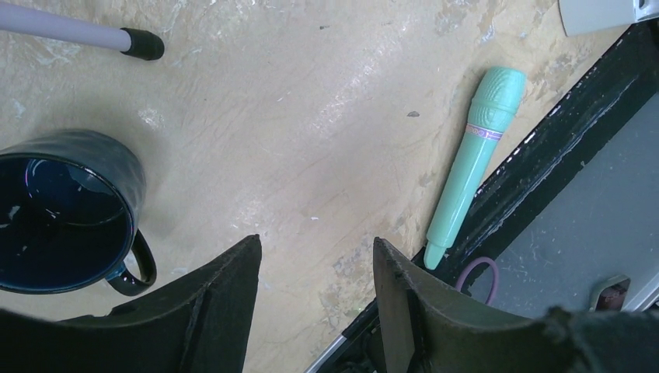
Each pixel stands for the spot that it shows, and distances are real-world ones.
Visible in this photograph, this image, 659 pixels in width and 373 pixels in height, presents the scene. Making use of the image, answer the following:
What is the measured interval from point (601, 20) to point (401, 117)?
223mm

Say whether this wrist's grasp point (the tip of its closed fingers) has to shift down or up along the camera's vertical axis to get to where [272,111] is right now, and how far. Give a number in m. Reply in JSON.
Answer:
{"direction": "up", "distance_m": 0.092}

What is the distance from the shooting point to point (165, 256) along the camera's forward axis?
1.000 ft

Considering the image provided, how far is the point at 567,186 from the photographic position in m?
0.459

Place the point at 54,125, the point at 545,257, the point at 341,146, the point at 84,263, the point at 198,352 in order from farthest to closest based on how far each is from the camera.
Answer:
the point at 545,257 > the point at 341,146 > the point at 54,125 > the point at 84,263 > the point at 198,352

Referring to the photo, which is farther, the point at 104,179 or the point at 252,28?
the point at 252,28

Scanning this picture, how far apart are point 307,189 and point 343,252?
0.090 meters

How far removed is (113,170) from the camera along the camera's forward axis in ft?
0.671

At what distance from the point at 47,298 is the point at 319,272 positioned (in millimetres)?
246

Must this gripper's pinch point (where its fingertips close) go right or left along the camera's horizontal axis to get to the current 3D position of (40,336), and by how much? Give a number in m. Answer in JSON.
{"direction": "left", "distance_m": 0.027}

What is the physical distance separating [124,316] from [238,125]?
23.8cm

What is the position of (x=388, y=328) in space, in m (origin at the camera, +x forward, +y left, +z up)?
(0.110, -0.018, -0.046)

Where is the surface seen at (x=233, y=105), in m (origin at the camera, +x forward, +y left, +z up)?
(0.279, 0.085, 0.070)

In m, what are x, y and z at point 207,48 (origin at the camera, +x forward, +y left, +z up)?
(0.258, 0.099, 0.109)

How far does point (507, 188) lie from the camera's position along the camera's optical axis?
42.5 cm

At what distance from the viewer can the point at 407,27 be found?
308 mm

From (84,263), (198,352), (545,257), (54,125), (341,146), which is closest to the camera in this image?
(198,352)

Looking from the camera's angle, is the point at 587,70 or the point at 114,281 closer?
the point at 114,281

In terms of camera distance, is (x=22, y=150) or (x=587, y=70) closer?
(x=22, y=150)

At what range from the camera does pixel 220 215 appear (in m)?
0.309

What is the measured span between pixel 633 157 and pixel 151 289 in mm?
655

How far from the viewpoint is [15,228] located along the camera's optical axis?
0.212 metres

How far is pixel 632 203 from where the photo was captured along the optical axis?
531mm

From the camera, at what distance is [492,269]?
46.6cm

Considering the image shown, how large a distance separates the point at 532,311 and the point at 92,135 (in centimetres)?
63.1

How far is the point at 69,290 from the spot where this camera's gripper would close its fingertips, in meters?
0.167

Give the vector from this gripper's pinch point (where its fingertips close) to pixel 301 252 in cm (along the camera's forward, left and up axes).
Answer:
(20.7, 2.8, -4.3)
